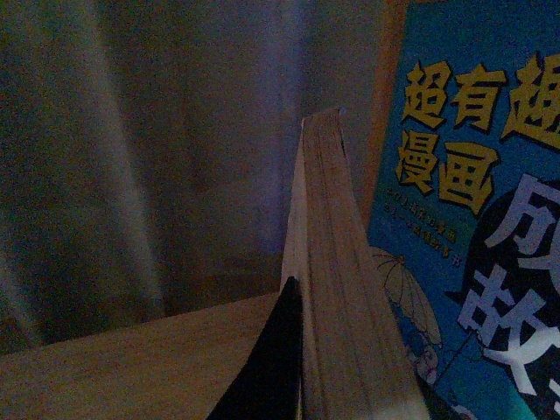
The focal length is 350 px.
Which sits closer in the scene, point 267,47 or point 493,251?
point 493,251

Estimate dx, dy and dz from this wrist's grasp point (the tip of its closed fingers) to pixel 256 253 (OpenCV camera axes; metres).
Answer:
(-0.039, 0.030, 0.364)

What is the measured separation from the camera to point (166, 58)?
0.329 metres

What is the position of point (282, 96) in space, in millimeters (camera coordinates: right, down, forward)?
(3, -127, 377)

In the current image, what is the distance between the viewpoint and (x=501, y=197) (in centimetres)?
12.9

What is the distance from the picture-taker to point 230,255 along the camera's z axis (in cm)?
45.7

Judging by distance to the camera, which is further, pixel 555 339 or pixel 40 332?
pixel 40 332

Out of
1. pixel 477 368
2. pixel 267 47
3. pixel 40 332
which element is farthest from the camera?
pixel 40 332

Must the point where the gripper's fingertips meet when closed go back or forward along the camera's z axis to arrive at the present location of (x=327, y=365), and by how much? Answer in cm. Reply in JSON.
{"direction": "back", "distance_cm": 4.0}

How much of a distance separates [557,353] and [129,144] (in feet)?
1.177

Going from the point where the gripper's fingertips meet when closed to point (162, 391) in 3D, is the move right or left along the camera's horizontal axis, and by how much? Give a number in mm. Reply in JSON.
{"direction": "left", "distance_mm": 99}

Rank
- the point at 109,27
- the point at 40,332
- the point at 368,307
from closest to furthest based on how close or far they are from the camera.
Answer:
the point at 368,307
the point at 109,27
the point at 40,332

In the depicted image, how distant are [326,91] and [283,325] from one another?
0.352 meters

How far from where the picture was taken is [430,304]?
17.2 cm

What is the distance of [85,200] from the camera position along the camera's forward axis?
366 mm

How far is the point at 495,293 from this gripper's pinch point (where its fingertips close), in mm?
84

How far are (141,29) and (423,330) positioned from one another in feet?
1.077

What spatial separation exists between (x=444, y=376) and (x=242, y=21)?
1.089 ft

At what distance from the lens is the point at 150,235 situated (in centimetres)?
40.7

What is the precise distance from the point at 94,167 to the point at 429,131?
319 mm

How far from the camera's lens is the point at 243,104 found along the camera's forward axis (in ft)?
1.219

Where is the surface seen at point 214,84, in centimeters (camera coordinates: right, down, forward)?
(-6.6, -13.2, 35.4)

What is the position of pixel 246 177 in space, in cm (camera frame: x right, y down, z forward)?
(-3.9, -4.4, 41.4)

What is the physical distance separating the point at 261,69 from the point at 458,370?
12.36 inches

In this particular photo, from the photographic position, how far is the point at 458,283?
154 mm

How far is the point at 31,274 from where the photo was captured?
38.5 cm
